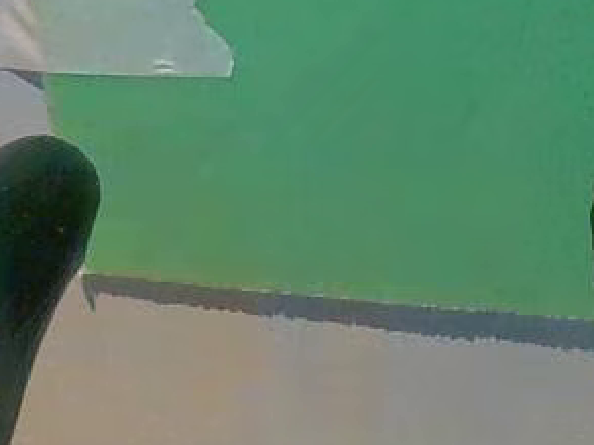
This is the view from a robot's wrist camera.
Q1. Judging by depth only, is the point at <383, 348> nearer to the viewer than the point at <228, 43>? Write 1 for yes and 0 for no.
A1. 0

Q2. Give me the direct distance from the point at <424, 307> to the point at <218, 218>.
A2. 3.0 in

Q3. What's the camera depth reading for the point at <218, 218>?
A3. 11.3 in

Q4. Is the point at <206, 157> nearer than 20 in to the camera or not? Write 1 for yes and 0 for no.
A4. 1

